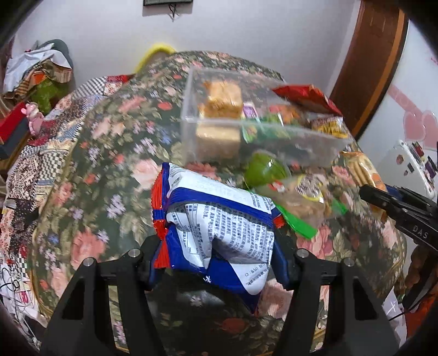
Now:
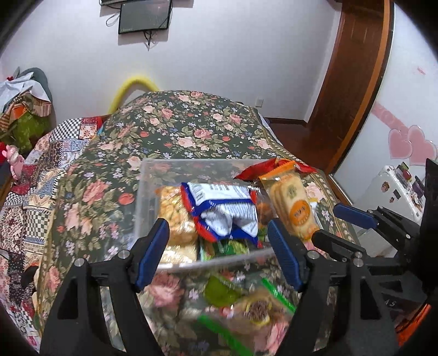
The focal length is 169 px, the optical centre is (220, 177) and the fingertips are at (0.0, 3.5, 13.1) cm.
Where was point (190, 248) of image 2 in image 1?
[233, 130]
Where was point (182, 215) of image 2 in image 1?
[229, 95]
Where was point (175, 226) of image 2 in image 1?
[223, 98]
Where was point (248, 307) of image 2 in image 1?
[298, 181]
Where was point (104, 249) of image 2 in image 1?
[136, 140]
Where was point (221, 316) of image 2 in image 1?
[272, 189]
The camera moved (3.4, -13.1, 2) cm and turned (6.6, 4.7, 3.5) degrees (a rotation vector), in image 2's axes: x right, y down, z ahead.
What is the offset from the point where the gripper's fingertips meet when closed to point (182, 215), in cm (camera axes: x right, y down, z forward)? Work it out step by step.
Match in image 1: (229, 95)
Lens distortion: too large to triangulate
Depth by eye ≈ 19.5 cm
Right of the camera ≈ -4.5 cm
Down from the camera ≈ 4.6 cm
From the fingertips = (right, down, depth) − fingertips = (-4.5, 4.6, 19.5) − (0.0, 3.5, 13.1) = (-4.5, 1.1, 6.4) cm
If I closed now, would that point be between the fingertips? no
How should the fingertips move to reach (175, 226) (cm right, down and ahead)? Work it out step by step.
Match in image 1: (223, 98)
Lens distortion: too large to triangulate
Depth by eye ≈ 18.3 cm
Right of the camera ≈ -5.1 cm
Down from the camera ≈ 5.6 cm
From the fingertips = (right, down, depth) − fingertips = (-5.1, 5.6, 18.3) − (0.0, 3.5, 13.1) = (-5.1, 2.1, 5.2) cm
If I closed now, would that point be between the fingertips? no
